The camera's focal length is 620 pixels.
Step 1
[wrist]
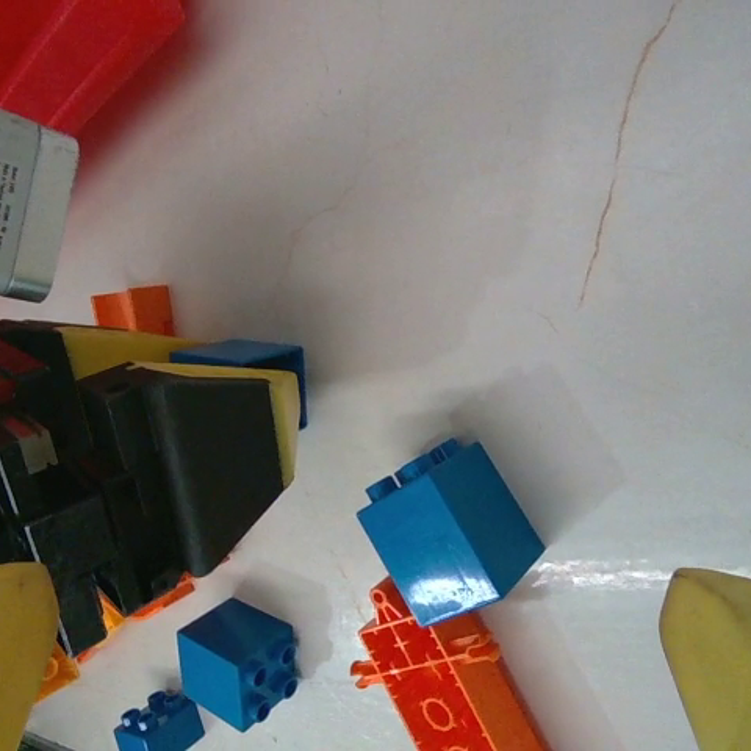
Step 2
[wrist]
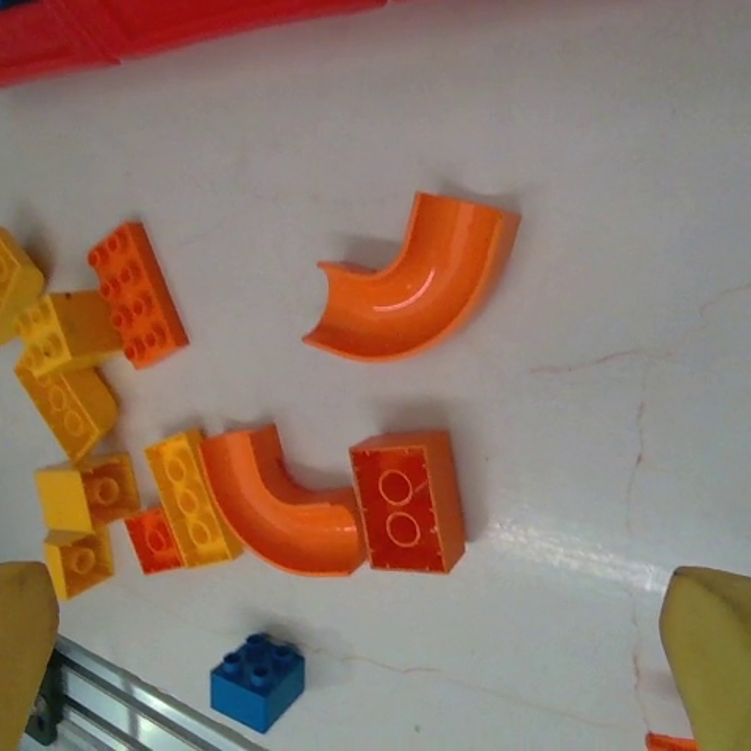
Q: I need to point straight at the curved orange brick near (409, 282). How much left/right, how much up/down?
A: 0.018 m right; 0.005 m up
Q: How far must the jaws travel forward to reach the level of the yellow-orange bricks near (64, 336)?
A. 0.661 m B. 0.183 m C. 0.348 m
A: B
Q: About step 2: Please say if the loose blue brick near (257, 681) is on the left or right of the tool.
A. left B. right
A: A
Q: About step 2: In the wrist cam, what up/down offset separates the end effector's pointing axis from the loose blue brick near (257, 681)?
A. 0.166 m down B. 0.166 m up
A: A
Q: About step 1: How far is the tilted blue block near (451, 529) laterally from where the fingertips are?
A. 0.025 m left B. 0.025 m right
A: B
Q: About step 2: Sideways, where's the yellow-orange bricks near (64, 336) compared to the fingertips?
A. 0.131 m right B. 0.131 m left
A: B
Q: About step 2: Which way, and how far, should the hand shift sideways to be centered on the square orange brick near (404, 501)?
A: 0.017 m right
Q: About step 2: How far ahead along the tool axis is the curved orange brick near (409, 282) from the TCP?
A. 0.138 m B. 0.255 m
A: A
